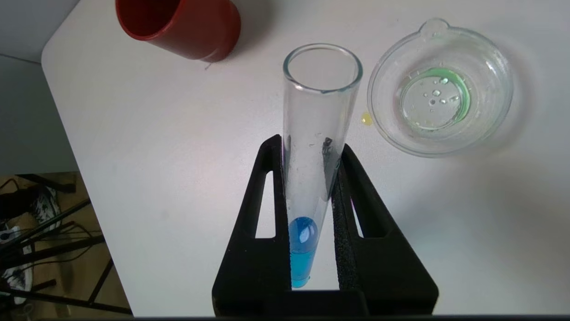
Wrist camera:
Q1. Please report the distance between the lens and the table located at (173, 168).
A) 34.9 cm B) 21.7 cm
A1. A)

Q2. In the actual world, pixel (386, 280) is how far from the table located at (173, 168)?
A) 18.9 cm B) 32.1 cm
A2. B)

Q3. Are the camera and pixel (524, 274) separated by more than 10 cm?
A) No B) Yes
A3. B)

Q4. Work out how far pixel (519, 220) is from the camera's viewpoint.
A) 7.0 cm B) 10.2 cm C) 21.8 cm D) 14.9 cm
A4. C)

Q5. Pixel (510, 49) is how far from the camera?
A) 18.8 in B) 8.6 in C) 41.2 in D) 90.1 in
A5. B)

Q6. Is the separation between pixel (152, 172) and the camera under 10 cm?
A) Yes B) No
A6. B)

